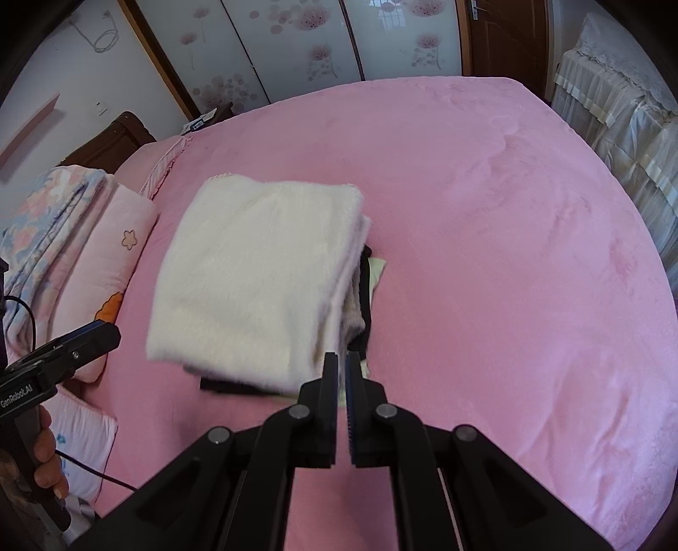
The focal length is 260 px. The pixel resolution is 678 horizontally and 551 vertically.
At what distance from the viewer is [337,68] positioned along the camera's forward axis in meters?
1.22

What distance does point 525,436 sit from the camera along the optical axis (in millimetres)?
232

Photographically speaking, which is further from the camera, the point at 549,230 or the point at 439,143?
the point at 439,143

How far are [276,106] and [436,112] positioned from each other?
0.71 meters

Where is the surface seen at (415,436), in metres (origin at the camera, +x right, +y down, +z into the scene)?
(0.022, 0.042, 0.065)

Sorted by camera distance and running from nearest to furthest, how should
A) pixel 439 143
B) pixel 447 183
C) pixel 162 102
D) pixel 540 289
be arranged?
pixel 540 289, pixel 447 183, pixel 439 143, pixel 162 102

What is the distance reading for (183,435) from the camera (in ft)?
1.16

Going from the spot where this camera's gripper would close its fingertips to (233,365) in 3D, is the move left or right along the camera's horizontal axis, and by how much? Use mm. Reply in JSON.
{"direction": "left", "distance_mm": 112}

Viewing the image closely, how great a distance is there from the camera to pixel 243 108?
4.893 ft

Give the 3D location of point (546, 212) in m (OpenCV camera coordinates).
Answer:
(0.400, -0.153, 0.371)

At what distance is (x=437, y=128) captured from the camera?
570 mm

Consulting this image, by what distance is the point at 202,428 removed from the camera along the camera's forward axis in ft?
1.16

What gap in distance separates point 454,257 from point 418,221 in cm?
9.7

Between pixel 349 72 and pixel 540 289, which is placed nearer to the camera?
pixel 540 289

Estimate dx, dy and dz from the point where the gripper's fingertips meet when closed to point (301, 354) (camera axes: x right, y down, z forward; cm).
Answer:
(-3.7, 2.3, 11.1)

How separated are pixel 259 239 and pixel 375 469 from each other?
32.4cm

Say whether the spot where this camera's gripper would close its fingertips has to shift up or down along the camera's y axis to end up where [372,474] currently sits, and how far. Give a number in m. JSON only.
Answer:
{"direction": "down", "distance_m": 0.192}

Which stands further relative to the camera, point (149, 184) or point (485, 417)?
point (149, 184)

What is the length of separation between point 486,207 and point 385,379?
35.9 centimetres

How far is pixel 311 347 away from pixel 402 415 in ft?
0.57

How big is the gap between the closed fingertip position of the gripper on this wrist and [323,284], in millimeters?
148

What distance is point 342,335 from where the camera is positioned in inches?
11.64

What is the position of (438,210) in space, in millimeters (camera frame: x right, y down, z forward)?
(181, -148, 439)

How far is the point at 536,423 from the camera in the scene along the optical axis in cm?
23.4

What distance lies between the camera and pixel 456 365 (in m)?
0.31

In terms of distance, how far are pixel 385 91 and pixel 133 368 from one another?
3.874ft

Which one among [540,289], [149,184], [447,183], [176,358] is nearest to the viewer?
[176,358]
